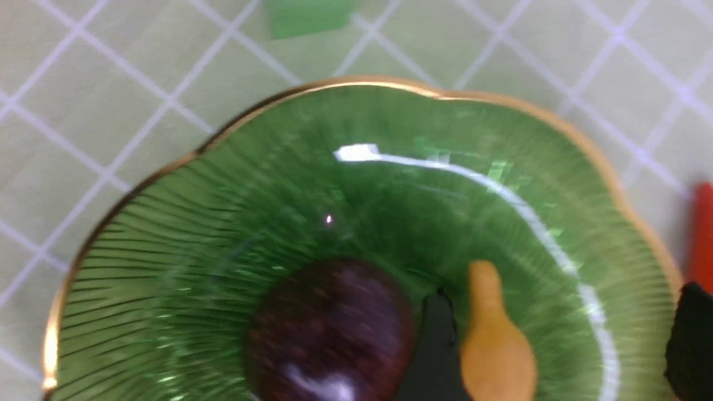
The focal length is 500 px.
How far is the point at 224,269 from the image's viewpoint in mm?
209

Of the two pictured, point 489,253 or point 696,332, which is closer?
point 696,332

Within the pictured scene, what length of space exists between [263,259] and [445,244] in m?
0.083

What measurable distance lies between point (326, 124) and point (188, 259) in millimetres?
76

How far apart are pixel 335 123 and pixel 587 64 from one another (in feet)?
0.459

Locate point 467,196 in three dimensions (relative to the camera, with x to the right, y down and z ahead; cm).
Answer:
(4.4, -0.6, 22.3)

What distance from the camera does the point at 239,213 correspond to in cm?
20.7

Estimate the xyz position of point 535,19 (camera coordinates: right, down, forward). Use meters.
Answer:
(0.083, -0.094, 0.251)

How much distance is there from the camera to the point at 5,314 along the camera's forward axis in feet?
0.675

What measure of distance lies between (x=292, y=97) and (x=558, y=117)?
5.31 inches

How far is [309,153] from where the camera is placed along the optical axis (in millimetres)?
206

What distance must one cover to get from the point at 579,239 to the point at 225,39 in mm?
178

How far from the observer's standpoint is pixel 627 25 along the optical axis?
260mm

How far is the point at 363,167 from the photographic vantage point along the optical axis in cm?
21.4

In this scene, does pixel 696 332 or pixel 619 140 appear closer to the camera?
pixel 696 332

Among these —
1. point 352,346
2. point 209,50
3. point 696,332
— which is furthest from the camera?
point 209,50

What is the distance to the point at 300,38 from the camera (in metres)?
0.229

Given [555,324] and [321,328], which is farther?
[555,324]

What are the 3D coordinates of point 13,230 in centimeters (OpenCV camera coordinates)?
(-14.5, 0.9, 20.8)

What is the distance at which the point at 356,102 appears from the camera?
0.651 feet

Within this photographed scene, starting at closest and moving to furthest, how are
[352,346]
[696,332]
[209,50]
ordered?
[696,332] → [352,346] → [209,50]

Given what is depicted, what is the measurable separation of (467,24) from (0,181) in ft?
0.708

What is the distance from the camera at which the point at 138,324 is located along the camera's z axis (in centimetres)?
19.6
